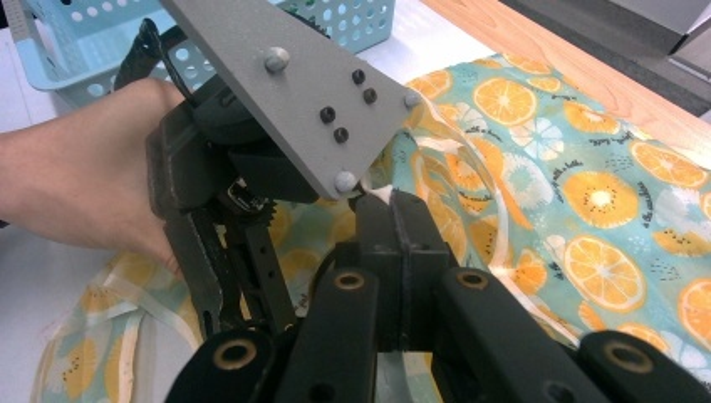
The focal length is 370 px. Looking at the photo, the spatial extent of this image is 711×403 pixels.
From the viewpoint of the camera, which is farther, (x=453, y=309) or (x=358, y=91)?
(x=358, y=91)

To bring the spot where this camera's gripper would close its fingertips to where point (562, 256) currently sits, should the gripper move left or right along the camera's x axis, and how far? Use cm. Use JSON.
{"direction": "right", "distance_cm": 12.6}

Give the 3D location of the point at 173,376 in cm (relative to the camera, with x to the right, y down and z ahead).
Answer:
(-10.3, 10.0, 20.6)

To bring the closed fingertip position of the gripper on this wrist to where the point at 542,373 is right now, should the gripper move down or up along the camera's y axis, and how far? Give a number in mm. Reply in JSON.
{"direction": "down", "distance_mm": 17}

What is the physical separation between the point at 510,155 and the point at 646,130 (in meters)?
0.152

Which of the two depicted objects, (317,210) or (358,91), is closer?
(358,91)

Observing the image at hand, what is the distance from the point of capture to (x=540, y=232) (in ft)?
0.803

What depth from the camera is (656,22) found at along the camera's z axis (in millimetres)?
1289

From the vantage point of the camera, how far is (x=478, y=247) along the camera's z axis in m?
0.235

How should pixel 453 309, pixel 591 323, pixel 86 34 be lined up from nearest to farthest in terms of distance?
1. pixel 453 309
2. pixel 591 323
3. pixel 86 34

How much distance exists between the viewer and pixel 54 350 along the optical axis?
0.711 ft

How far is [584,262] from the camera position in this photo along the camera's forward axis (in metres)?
0.233

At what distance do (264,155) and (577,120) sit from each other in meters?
0.270

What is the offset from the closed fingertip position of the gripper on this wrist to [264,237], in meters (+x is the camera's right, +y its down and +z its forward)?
(-0.045, 0.008, 0.035)

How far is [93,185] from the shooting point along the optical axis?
15.4 cm

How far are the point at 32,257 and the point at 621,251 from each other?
1.298 feet

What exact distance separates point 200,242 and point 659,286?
26.3 centimetres

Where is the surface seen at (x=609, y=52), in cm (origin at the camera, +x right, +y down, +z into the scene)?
(92.7, -53.9, 131.7)

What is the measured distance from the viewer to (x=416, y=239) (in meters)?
0.083

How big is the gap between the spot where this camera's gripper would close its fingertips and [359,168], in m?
0.019

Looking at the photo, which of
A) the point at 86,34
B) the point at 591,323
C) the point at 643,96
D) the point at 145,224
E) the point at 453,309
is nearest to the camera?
the point at 453,309

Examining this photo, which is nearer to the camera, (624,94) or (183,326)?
(183,326)

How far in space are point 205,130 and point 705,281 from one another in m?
0.292

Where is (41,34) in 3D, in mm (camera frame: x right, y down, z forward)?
(-244, -129, 282)

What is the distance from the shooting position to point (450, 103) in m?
0.302

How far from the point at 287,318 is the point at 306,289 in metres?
0.082

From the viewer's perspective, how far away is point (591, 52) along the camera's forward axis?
1.322m
